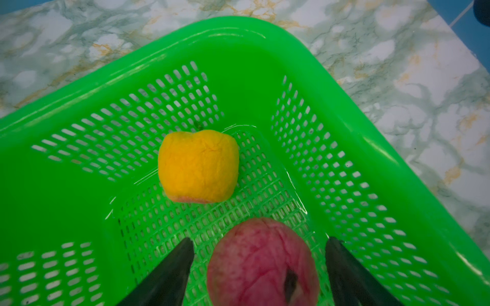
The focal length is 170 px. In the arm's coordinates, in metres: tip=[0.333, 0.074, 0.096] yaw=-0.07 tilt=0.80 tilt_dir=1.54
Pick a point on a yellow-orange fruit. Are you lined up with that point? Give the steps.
Yellow-orange fruit: pixel (198, 157)
Going straight down, the gripper lands at: (257, 241)
Gap right in the picture ≈ -0.046 m
Gap up in the picture ≈ 0.053 m
Picture right, in the arm's axes = (cos(yaw), sin(yaw)) = (cos(-0.07), sin(-0.07)) = (0.998, -0.070)
Picture up, in the arm's axes = (-sin(yaw), cos(yaw)) = (0.070, 0.998)
Move = gap right · picture right + gap up · picture up = -0.046 · (0.998, -0.070) + 0.053 · (0.070, 0.998) = (-0.042, 0.056) m
Target = tip + move = (0.333, 0.074) + (-0.042, 0.056) = (0.291, 0.130) m
Length of the move = √((-0.042)² + 0.056²) = 0.070 m
Lined up (within 0.02 m)? 0.070 ≥ 0.02, so no
